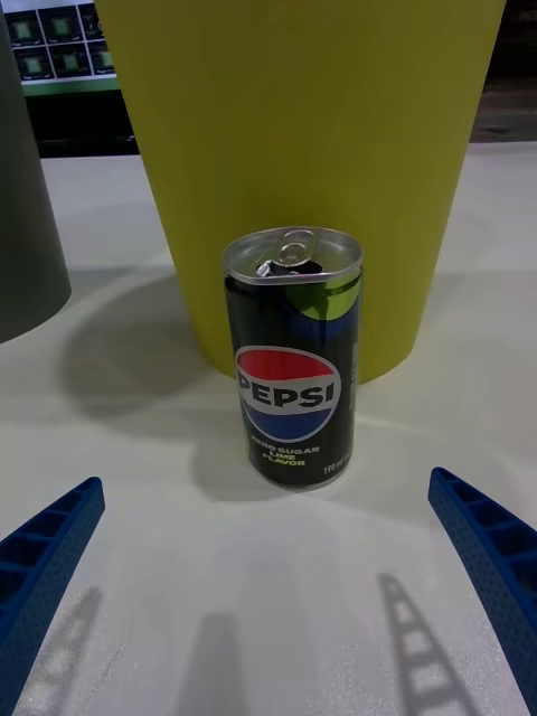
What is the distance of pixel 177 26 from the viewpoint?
6.08 inches

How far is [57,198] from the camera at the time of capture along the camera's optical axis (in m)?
0.686

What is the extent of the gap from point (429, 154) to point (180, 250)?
0.419 ft

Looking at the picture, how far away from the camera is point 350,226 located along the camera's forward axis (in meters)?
0.193

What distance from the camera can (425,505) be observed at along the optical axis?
186mm

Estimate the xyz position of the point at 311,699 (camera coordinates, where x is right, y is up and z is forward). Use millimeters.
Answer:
(14, -102, 131)

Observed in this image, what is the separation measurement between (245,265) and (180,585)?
121 millimetres

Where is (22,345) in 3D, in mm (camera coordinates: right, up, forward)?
(-179, 12, 324)

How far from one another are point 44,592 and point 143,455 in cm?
12.6

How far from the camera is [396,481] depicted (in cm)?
19.7

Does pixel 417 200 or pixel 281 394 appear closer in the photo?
pixel 281 394

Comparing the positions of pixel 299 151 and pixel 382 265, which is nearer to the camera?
pixel 299 151

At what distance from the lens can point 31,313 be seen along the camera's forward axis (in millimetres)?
339

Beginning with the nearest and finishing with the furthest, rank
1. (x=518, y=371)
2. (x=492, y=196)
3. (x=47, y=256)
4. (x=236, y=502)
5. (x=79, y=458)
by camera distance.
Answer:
(x=236, y=502) < (x=79, y=458) < (x=518, y=371) < (x=47, y=256) < (x=492, y=196)

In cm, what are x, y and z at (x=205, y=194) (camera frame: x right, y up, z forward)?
(-2.6, 7.5, 19.6)

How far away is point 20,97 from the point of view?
1.000 ft

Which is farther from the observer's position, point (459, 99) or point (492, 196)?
point (492, 196)

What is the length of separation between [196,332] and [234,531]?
14.0 centimetres

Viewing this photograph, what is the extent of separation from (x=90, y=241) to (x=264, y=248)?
405 millimetres

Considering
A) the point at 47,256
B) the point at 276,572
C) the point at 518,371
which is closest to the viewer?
the point at 276,572

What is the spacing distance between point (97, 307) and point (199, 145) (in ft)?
0.716

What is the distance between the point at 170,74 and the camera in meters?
0.168

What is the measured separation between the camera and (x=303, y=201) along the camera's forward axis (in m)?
0.185
